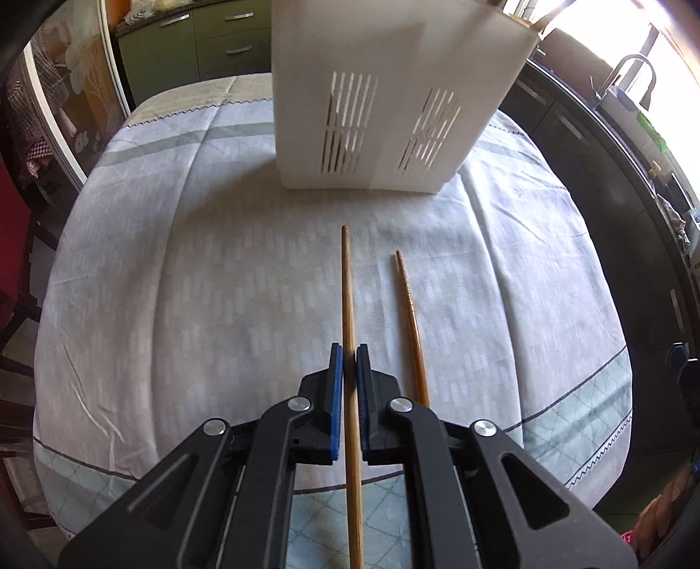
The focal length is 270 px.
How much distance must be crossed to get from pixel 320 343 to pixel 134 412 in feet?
0.415

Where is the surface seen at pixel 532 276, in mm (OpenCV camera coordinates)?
(159, -9, 193)

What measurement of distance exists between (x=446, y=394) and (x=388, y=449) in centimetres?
9.7

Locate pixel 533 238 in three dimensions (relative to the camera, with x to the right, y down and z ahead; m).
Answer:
(0.180, -0.046, 0.213)

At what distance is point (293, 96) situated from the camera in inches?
4.48

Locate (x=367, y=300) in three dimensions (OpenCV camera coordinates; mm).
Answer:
(12, 8, 162)

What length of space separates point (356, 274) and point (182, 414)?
0.445 feet

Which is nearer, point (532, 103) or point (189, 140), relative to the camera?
point (189, 140)

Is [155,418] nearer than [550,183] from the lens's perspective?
Yes

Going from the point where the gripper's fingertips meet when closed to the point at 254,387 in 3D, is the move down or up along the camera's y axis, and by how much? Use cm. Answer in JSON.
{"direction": "down", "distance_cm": 1.9}

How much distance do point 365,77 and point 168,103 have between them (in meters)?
0.296

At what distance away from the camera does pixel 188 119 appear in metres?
0.212

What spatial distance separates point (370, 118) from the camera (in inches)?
5.24

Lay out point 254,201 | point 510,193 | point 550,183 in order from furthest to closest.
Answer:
point 550,183 → point 510,193 → point 254,201

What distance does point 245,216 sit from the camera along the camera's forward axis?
0.172 meters

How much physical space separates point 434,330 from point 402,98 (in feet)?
0.455

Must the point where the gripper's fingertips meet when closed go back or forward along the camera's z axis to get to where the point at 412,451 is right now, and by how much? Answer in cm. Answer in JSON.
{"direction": "back", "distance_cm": 7.2}

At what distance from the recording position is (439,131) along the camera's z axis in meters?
0.144

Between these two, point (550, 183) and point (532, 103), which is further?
point (532, 103)

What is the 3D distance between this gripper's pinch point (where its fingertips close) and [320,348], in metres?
0.022

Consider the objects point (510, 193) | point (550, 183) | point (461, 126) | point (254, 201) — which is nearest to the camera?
point (461, 126)

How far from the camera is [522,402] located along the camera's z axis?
149mm

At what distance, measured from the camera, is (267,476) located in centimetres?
4.8

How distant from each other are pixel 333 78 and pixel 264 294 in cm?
12.6

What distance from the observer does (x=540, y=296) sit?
18.6cm

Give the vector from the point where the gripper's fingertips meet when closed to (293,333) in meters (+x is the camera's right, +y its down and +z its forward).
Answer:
(-0.030, -0.009, 0.017)

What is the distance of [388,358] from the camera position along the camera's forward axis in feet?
0.491
